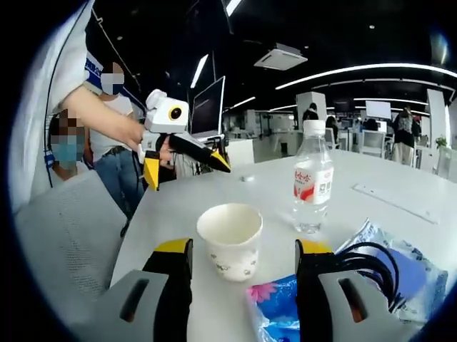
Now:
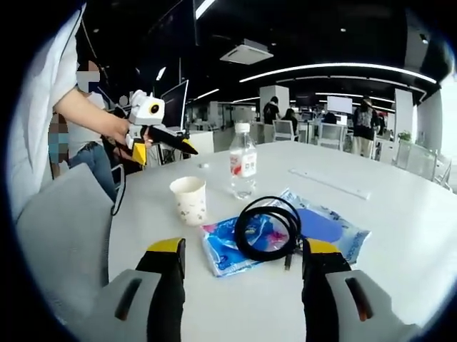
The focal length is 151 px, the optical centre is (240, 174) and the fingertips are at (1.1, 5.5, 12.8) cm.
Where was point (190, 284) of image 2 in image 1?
out of view
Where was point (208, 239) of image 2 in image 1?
[264, 328]
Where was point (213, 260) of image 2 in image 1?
out of view
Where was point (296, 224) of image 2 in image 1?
[394, 284]
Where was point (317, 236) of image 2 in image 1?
[406, 289]
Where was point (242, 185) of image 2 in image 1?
[309, 215]
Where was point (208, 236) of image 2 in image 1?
[264, 325]
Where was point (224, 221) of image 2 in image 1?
[287, 278]
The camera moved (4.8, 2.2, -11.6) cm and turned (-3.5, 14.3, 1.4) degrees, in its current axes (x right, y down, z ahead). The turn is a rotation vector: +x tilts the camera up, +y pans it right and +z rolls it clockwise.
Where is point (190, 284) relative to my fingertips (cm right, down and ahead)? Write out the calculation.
In image 1: out of view, so can't triangulate
Depth by eye ≈ 15.0 cm
Right of the camera ≈ -6.6 cm
Down from the camera ≈ 14.4 cm
Offset = (right, down, depth) - fingertips = (-6.6, 14.4, 15.0) - (1.1, 5.5, 12.8) = (-7.7, 8.9, 2.2) cm
Would closing now pinch that exact spot? no
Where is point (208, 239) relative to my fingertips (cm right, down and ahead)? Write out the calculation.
In image 1: (264, 328)
Lens distortion: too large to triangulate
Depth by eye ≈ 19.1 cm
Right of the camera ≈ -4.4 cm
Down from the camera ≈ 9.0 cm
Offset = (right, down, depth) - fingertips = (-4.4, 9.0, 19.1) - (1.1, 5.5, 12.8) = (-5.5, 3.5, 6.3) cm
Would closing now pinch that exact spot? no
